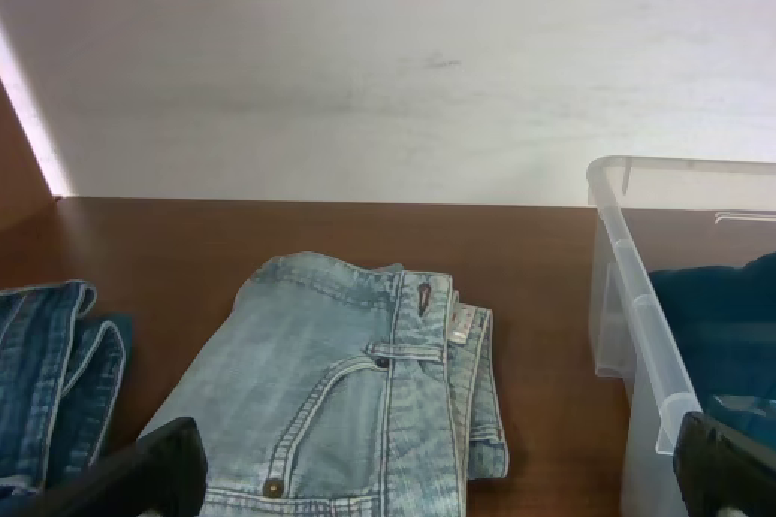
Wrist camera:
[request] Looking at this frame, how far are the fingertips from the light blue jeans at (331, 390), in centimetres? Tell me briefly.
[reply] That's about 21.7 centimeters.
[request] sideways move needed to align with the container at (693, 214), in centimetres? Tell me briefly.
[reply] Around 18.6 centimeters right.
[request] In the direction the gripper is pointing, how far off is the container, in centimetres? Tell me briefly.
[reply] About 27.3 centimeters, forward only.
